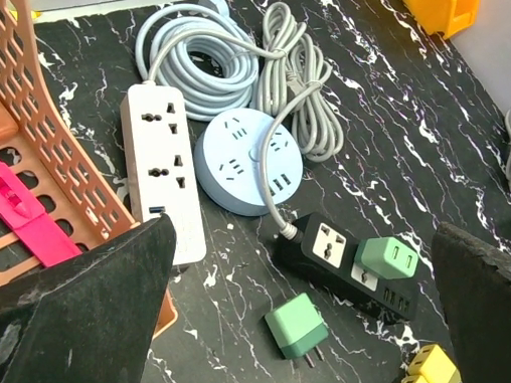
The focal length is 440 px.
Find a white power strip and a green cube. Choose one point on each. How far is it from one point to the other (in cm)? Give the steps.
White power strip: at (158, 150), depth ≈ 36.6 cm
Green cube: at (386, 257), depth ≈ 39.0 cm
Difference in the image plane ≈ 21.8 cm
Depth difference = 39.0 - 36.6 = 2.4 cm
Distance = √(difference in the image plane² + depth difference²) = √(21.8² + 2.4²) = 21.9 cm
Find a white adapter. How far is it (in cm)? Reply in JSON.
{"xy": [229, 143], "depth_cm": 42.2}
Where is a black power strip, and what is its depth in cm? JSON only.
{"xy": [321, 257], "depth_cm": 40.4}
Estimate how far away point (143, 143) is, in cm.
36.1
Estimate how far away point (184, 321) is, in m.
0.361
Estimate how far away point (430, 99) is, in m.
0.694
